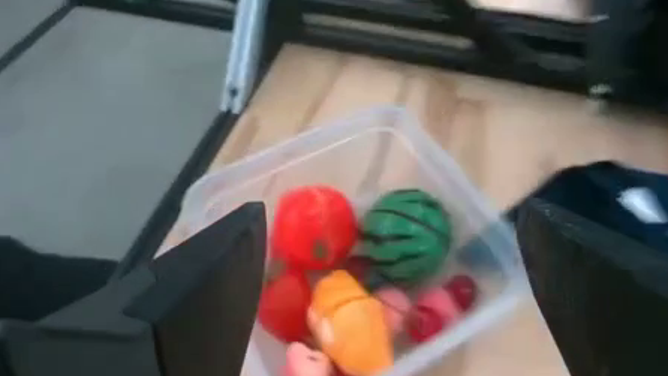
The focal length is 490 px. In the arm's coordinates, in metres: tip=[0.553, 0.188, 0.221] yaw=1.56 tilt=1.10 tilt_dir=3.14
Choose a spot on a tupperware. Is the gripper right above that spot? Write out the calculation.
Tupperware: at (316, 156)
Where the gripper would land: below the image
Error right in the image ≈ -0.036 m
Error up in the image ≈ 0.164 m
Image right, in the arm's axes = (cos(yaw), sin(yaw)) = (cos(1.56), sin(1.56)) = (0.011, 1.000)
Image up, in the arm's axes = (-sin(yaw), cos(yaw)) = (-1.000, 0.011)
Move = error right · image right + error up · image up = -0.036 · (0.011, 1.000) + 0.164 · (-1.000, 0.011) = (-0.164, -0.034) m
Goal = tip + move = (0.553, 0.188) + (-0.164, -0.034) = (0.389, 0.154) m
Length of the move = √((-0.164)² + (-0.034)²) = 0.167 m
Lined up (within 0.02 m)? 0.167 ≥ 0.02, so no
